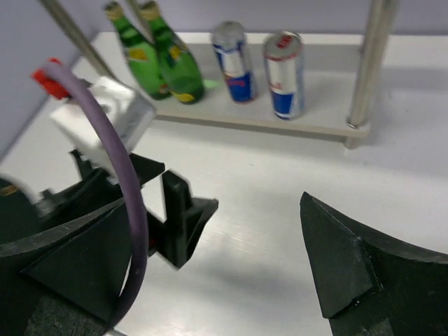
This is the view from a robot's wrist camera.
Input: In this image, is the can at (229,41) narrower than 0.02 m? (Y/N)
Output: N
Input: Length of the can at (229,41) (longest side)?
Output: Around 0.134 m
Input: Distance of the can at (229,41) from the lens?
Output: Around 0.396 m
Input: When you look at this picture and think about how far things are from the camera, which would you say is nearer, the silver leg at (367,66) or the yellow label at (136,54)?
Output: The silver leg
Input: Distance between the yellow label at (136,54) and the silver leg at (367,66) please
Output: Around 0.366 m
